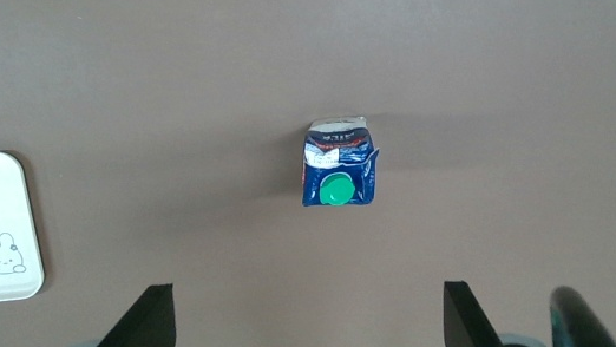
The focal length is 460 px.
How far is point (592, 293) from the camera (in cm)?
67.7
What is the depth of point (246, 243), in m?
0.662
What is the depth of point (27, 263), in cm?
65.8
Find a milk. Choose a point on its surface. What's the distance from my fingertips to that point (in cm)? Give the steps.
Where the fingertips would meet: pixel (309, 289), depth ≈ 16.4 cm
Milk: pixel (338, 167), depth ≈ 44.0 cm
Ahead = object depth − fingertip depth = 44.0 − 16.4 = 27.6 cm
Right of the fingertips ≈ 1.0 cm
Down from the fingertips ≈ -1.8 cm
Distance = √(ahead² + right² + down²) = √(27.6² + 1.0² + (-1.8)²) = 27.7 cm
